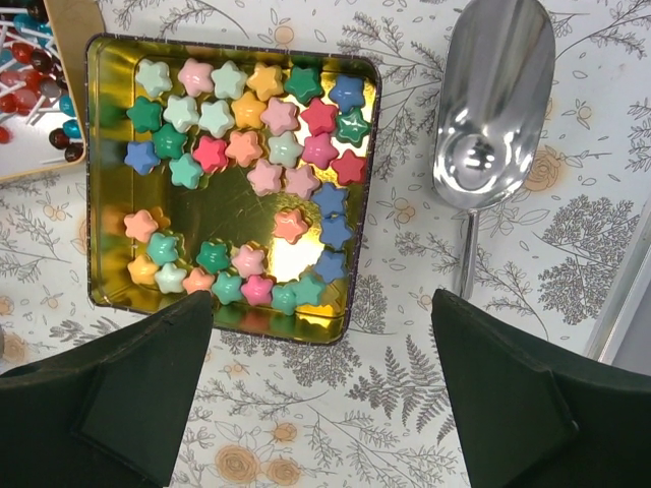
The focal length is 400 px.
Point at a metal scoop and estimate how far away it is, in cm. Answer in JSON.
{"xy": [493, 97], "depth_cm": 20.8}
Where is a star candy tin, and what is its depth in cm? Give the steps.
Location: (232, 173)
Edges: (214, 298), (236, 49)
Size in pixels = sqrt((236 - 214)^2 + (298 - 49)^2) = 250 px
Real size: about 16.7 cm
Distance = focal length * real size / size in pixels = 400 * 16.7 / 250 = 26.7 cm
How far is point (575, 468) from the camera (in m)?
0.066
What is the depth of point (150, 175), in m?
0.290
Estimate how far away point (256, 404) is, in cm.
32.6
